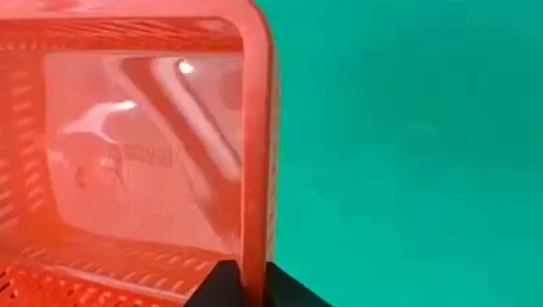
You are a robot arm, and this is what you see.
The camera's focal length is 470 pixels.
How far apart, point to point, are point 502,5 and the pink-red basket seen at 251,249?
My estimate is 187 mm.
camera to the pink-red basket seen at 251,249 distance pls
Somewhere near 89 mm.
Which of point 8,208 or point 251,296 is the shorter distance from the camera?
The closer one is point 251,296.
